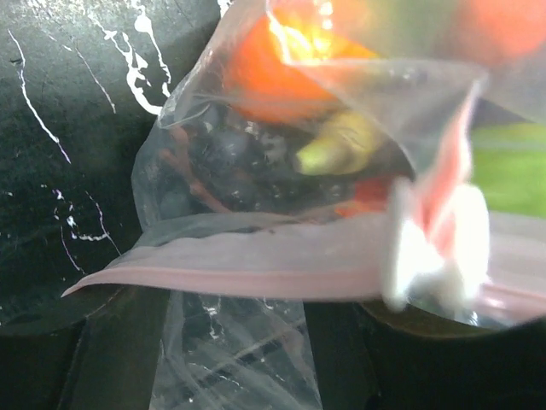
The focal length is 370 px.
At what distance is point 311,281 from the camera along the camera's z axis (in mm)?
106

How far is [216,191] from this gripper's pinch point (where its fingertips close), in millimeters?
49

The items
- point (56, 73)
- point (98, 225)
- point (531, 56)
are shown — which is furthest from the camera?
point (531, 56)

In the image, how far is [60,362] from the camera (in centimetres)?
5.4

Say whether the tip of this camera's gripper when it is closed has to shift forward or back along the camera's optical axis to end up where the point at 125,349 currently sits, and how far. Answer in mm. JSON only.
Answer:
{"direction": "back", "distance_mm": 63}

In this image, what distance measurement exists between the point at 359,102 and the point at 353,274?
0.105 metres

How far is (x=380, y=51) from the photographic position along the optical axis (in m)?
0.187

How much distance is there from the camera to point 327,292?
0.329 ft

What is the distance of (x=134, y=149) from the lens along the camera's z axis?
6.61 inches

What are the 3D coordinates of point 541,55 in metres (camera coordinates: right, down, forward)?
(0.140, -0.078, 0.206)

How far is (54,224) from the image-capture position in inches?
6.23

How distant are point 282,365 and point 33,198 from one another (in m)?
0.196

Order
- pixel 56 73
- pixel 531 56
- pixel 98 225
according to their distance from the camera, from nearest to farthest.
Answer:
1. pixel 56 73
2. pixel 98 225
3. pixel 531 56

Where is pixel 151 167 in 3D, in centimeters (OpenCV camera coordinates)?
(-5.9, -1.8, 17.5)

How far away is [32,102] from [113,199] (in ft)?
0.173

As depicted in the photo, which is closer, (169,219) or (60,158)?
(60,158)

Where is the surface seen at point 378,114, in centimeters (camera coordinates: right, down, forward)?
(4.9, -4.3, 17.9)

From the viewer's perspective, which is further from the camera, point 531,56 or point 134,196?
point 531,56

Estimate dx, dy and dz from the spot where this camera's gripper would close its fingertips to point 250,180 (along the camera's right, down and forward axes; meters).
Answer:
(0.005, -0.031, 0.038)

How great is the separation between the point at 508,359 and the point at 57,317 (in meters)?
0.076

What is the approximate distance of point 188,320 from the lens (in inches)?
8.45

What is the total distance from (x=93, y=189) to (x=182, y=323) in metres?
0.097

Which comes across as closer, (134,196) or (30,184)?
(30,184)

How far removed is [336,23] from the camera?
7.09 inches

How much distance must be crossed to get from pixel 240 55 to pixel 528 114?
0.155m

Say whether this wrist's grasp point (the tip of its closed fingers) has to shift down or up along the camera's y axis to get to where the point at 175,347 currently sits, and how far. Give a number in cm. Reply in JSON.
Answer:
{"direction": "down", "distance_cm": 6.7}

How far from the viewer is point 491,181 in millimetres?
185
